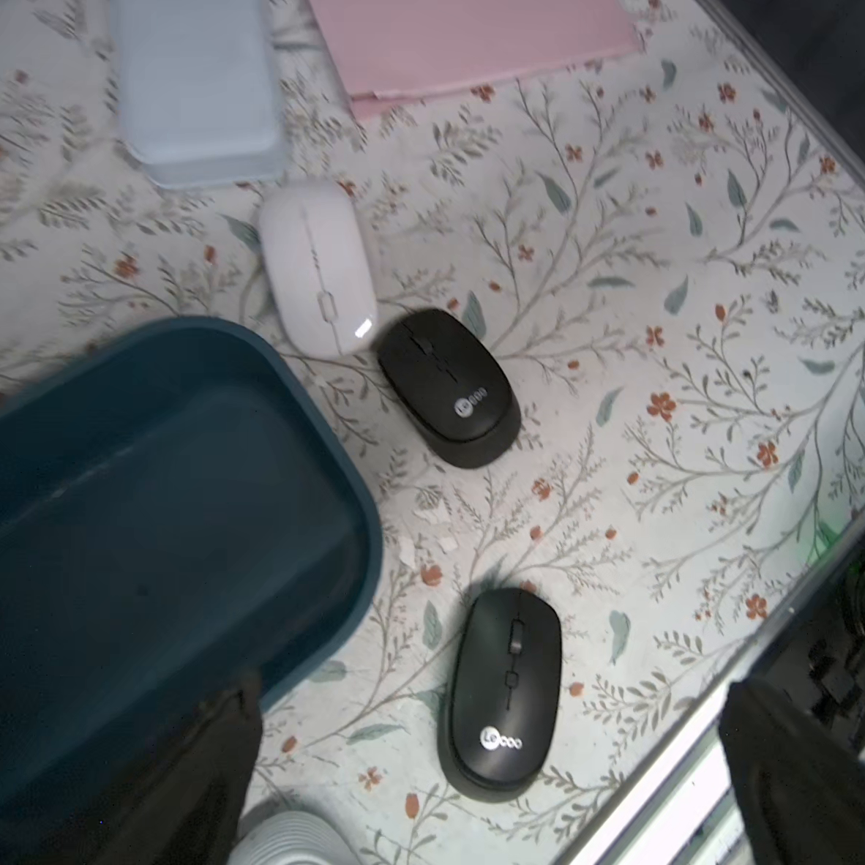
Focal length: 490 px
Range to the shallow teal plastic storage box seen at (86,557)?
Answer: Estimated at 0.256 meters.
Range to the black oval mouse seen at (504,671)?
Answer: Estimated at 0.250 meters.
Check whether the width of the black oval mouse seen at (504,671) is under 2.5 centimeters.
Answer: No
